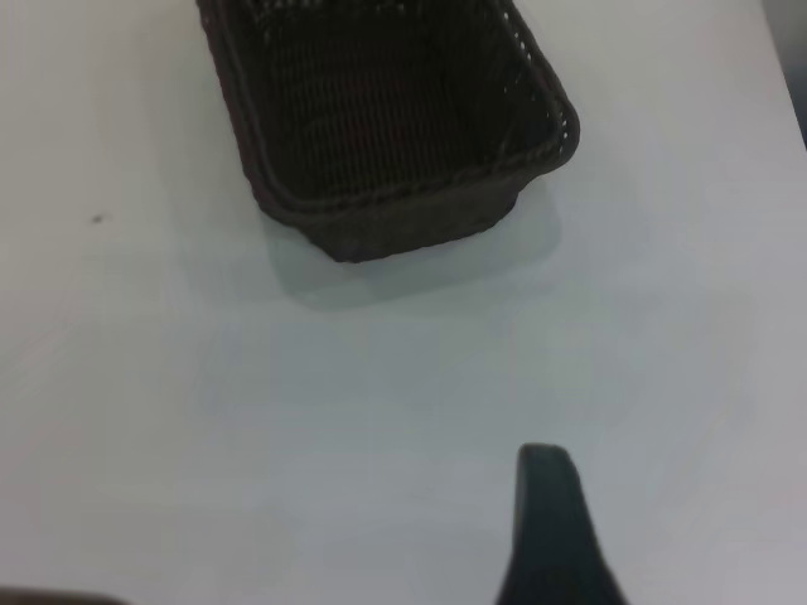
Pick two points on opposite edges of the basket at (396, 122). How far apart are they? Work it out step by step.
Actual span: about 19.8 cm
Opposite edges: (235, 131), (578, 131)
Span in the image = 578 - 235 = 343 px
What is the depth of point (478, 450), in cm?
45.4
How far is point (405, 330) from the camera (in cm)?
49.5
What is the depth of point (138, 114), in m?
0.584
